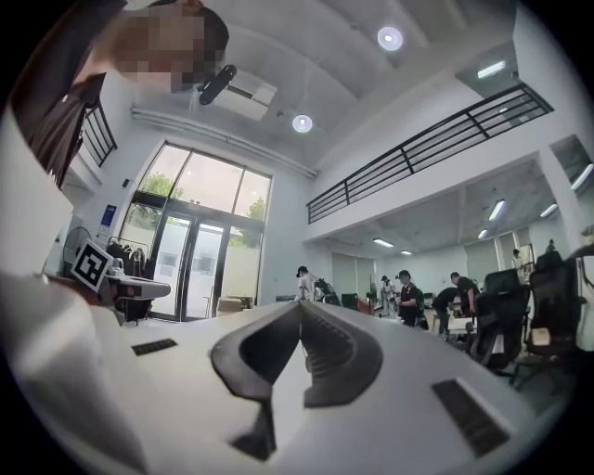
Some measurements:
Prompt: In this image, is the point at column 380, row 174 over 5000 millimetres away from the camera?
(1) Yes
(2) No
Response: 2

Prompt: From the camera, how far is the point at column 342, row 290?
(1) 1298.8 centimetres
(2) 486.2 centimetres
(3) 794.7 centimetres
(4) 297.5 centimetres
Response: 2

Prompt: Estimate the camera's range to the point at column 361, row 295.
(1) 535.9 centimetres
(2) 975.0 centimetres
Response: 1

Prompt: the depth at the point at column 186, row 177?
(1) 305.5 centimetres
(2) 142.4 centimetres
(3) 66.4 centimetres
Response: 1

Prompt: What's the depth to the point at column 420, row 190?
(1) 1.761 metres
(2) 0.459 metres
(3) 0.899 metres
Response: 1

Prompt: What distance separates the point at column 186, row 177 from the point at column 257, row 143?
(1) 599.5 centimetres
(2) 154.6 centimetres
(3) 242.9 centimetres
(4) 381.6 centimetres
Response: 3

